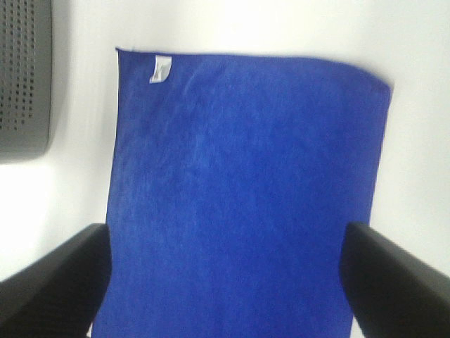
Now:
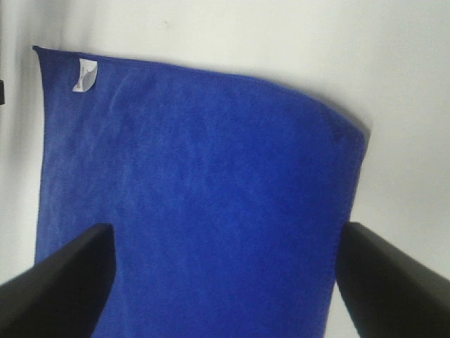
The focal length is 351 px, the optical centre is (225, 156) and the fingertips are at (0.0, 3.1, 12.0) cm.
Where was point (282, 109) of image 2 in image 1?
[330, 77]
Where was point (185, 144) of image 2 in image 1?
[251, 113]
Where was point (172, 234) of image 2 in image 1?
[242, 182]
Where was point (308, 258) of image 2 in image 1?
[353, 179]
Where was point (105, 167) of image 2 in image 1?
[178, 140]
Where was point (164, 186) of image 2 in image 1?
[234, 146]
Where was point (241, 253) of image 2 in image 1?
[301, 185]
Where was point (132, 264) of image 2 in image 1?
[205, 213]
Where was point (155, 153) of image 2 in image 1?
[225, 123]
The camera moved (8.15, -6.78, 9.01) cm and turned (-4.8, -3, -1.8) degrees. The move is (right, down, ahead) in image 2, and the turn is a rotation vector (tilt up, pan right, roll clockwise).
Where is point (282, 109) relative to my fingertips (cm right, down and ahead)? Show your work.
Match in image 1: (330, 77)
Lens distortion: small
With the camera's turn undone = (330, 77) rotated by (4.8, 3, 1.8) degrees = (356, 48)
Disparity in x = 356 − 282 = 74 px
Pixels from centre = 356 − 225 = 131 px
Depth = (focal length × move right − pixels from centre × move ahead) / disparity = (351 × 8.15 − 131 × 9.01) / 74 = (2860.65 − 1180.31) / 74 = 1680.34 / 74 = 22.7 cm
Right of the camera = (x − centre x) × depth / focal length = (282 − 225) × 22.7 / 351 = 3.7 cm
Down from the camera = (y − centre y) × depth / focal length = (109 − 156) × 22.7 / 351 = -3.0 cm
Offset = (right, down, depth) − fingertips = (3.7, -3.0, 22.7) − (0.0, 3.1, 12.0) = (3.7, -6.1, 10.7) cm
Between the fingers? no
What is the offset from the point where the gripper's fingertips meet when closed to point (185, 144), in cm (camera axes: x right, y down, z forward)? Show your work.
Match in image 1: (251, 113)
Lens distortion: small
With the camera's turn undone = (251, 113) rotated by (4.8, 3, 1.8) degrees = (272, 84)
Disparity in x = 272 − 185 = 87 px
Pixels from centre = 272 − 225 = 47 px
Depth = (focal length × move right − pixels from centre × move ahead) / disparity = (351 × 8.15 − 47 × 9.01) / 87 = (2860.65 − 423.47) / 87 = 2437.18 / 87 = 28.0 cm
Right of the camera = (x − centre x) × depth / focal length = (185 − 225) × 28.0 / 351 = -3.2 cm
Down from the camera = (y − centre y) × depth / focal length = (144 − 156) × 28.0 / 351 = -1.0 cm
Offset = (right, down, depth) − fingertips = (-3.2, -1.0, 28.0) − (0.0, 3.1, 12.0) = (-3.2, -4.1, 16.0) cm
Between the fingers? no
